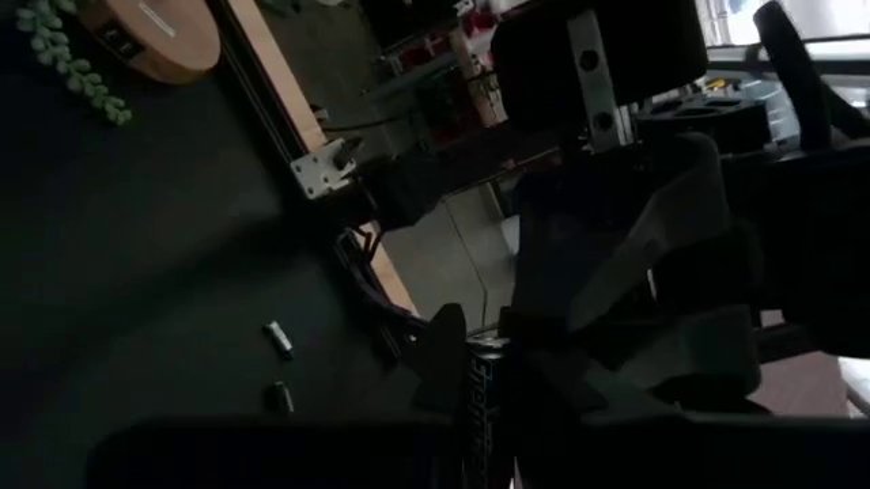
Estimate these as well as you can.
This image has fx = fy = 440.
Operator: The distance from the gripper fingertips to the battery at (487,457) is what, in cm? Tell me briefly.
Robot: Distance from the fingertips to the battery at (487,457): 3.5 centimetres.
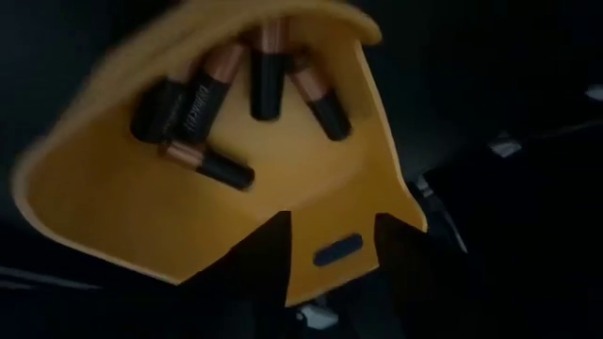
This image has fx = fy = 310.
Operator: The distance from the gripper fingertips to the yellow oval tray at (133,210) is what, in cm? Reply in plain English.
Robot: Distance from the fingertips to the yellow oval tray at (133,210): 7.9 centimetres.
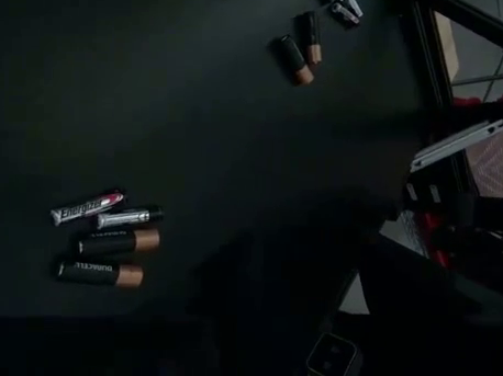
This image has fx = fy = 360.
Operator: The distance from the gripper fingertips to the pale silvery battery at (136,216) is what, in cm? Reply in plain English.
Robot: Distance from the fingertips to the pale silvery battery at (136,216): 15.8 centimetres.
